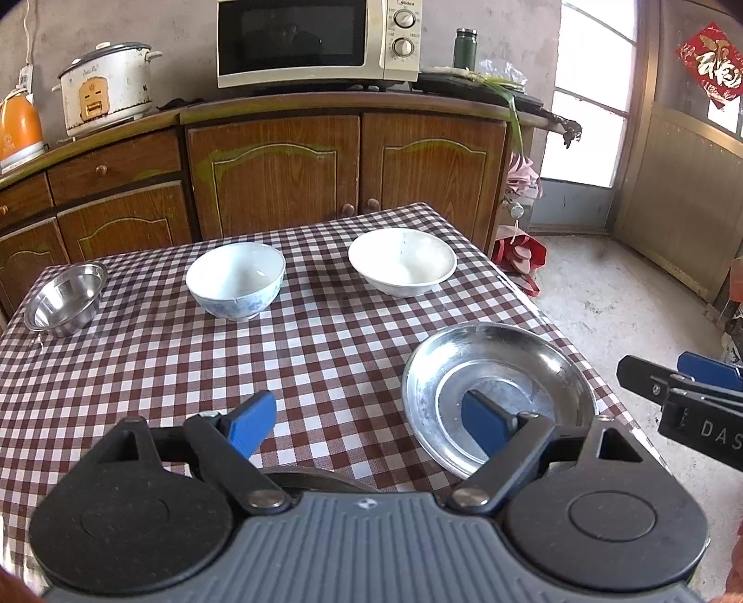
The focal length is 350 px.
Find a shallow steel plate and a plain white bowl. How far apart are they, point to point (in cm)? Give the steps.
Shallow steel plate: pixel (511, 366), depth ≈ 37.2 cm
Plain white bowl: pixel (401, 259), depth ≈ 52.6 cm
Gap across the image ≈ 18.4 cm
Depth gap = 52.6 − 37.2 = 15.4 cm
Distance = √(gap across the image² + depth gap²) = √(18.4² + 15.4²) = 24.0 cm
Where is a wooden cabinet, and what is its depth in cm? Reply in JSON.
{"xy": [278, 171], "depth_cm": 67.0}
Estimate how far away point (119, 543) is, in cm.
3.7
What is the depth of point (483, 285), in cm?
49.3
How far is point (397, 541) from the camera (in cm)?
4.8
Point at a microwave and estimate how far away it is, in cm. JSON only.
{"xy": [321, 41], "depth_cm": 57.1}
